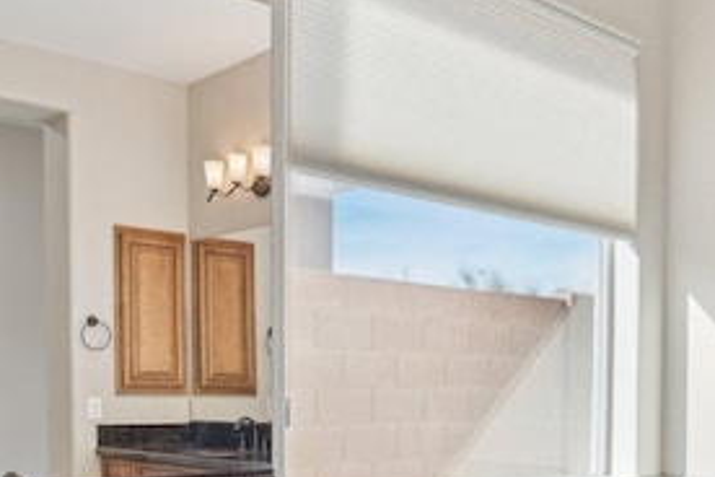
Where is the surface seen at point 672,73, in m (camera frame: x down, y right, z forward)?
(-0.55, 1.08, 3.24)

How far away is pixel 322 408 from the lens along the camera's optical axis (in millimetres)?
2585

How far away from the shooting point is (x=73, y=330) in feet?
5.96

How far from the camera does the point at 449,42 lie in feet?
8.63

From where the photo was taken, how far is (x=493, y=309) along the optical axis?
120 inches

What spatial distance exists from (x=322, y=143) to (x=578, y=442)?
1475 millimetres

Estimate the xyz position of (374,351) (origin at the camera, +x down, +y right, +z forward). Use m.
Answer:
(0.34, 0.05, 2.76)

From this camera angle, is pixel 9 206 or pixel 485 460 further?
pixel 485 460

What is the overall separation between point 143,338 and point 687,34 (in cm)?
220

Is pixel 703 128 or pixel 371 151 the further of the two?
pixel 703 128

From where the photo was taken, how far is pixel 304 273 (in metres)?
2.56

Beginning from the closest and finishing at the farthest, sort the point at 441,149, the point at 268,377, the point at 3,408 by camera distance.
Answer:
the point at 3,408 < the point at 268,377 < the point at 441,149

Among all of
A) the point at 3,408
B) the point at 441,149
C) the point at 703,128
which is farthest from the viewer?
the point at 703,128

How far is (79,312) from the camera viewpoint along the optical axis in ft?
6.01

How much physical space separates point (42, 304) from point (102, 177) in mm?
290

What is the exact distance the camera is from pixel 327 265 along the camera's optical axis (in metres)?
2.61

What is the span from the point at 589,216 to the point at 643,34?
672 mm

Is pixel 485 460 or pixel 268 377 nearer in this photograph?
pixel 268 377

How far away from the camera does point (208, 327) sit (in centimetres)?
202

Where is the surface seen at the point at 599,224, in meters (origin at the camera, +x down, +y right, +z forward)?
(-0.04, 0.78, 2.99)

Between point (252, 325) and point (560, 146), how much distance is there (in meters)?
1.29

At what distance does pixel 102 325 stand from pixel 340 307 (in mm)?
927

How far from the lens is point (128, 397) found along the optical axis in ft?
6.16
